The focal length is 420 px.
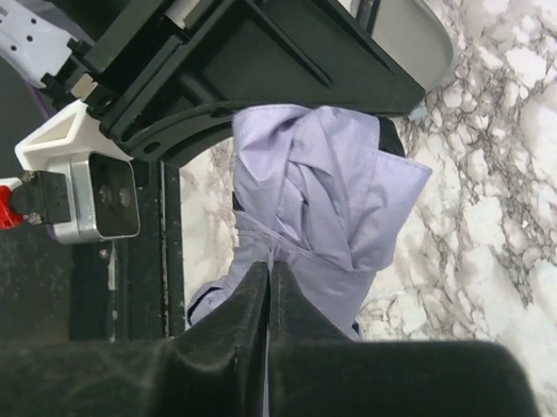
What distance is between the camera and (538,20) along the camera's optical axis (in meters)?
0.518

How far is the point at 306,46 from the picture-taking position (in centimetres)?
16.8

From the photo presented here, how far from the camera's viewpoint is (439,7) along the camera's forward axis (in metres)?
0.553

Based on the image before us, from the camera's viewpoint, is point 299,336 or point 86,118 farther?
point 86,118

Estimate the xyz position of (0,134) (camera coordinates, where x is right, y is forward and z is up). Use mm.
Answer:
(-426, 647, 113)

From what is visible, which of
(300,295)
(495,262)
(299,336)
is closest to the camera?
(299,336)

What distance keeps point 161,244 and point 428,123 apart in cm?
36.7

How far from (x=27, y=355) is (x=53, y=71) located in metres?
0.491

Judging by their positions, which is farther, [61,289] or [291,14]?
[61,289]

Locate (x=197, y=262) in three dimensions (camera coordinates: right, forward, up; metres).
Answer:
(-0.100, 0.518, -0.066)

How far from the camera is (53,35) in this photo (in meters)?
0.438

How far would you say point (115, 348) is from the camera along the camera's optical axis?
0.115 feet

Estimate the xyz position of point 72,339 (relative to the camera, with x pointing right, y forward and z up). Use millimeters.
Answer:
(-256, 520, -164)

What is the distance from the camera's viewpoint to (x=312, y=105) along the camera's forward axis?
166 mm

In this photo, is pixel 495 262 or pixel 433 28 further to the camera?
pixel 433 28

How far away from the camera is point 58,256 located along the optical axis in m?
0.560

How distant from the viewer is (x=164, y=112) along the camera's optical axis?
17.5 cm

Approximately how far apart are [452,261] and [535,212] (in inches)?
4.20

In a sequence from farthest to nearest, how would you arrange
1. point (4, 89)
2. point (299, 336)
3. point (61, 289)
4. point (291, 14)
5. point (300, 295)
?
point (4, 89)
point (61, 289)
point (291, 14)
point (300, 295)
point (299, 336)

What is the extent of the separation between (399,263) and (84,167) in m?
0.364

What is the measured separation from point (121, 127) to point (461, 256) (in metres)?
0.400

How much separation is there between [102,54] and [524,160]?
469mm

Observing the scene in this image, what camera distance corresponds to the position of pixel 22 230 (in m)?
0.585
